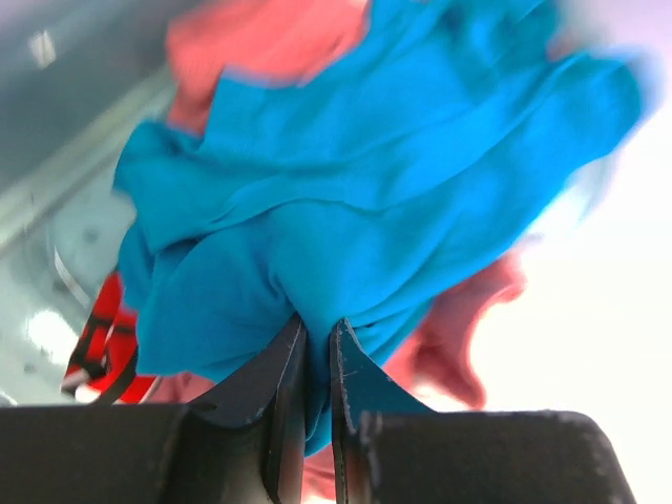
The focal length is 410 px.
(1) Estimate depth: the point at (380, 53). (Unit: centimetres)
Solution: 22.7 cm or so.
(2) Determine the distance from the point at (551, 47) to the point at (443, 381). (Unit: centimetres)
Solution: That's roughly 20.2 cm.
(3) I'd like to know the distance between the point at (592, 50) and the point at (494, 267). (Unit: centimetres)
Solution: Straight line: 14.1 cm.
